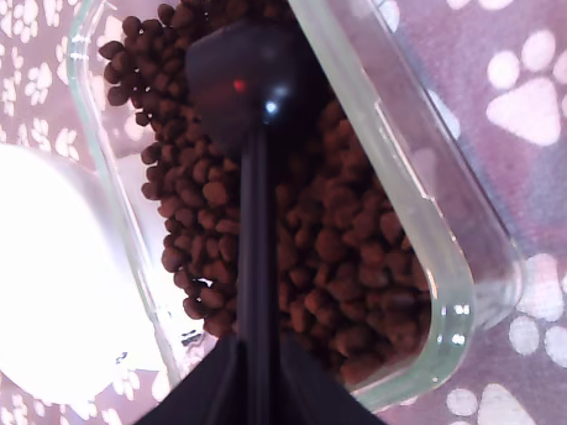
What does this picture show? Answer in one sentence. A black scoop or spoon is held over a clear container of small brown pellets that look like dry pet food.
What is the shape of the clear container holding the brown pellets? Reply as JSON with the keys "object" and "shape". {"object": "clear container", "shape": "rectangular with rounded corners"}
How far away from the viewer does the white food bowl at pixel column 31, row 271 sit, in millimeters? The white food bowl at pixel column 31, row 271 sits about 271 mm away.
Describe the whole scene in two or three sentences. A clear, rounded-corner container partly filled with small brown pellets sits on a purplish surface printed with white paw prints. A dark, shiny scoop with a long handle reaches over the pellets from the bottom of the view. At the left edge is a bright white rounded object, partly out of view.
